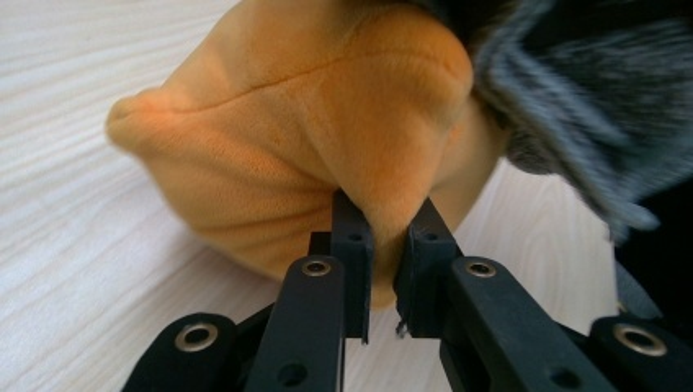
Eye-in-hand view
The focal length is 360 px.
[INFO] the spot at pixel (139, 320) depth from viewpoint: 134 millimetres.
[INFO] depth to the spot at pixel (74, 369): 118 millimetres.
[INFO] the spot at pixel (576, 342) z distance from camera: 60 millimetres.
